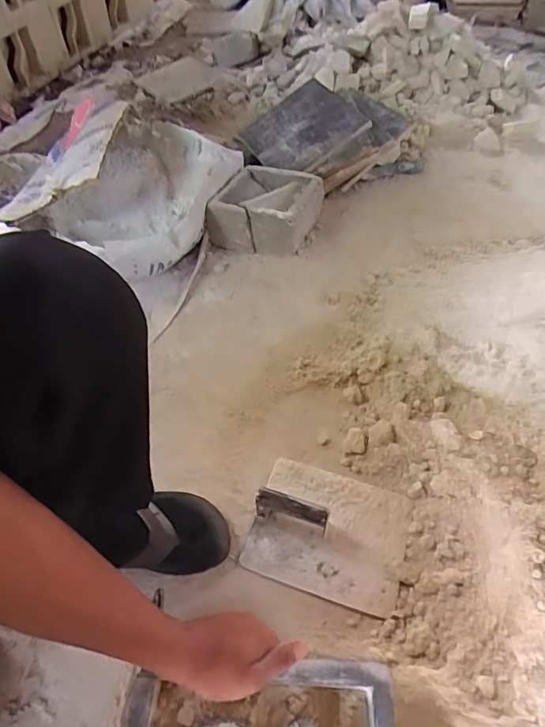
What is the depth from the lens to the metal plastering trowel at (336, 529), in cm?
64.0
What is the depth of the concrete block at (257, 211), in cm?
105.8
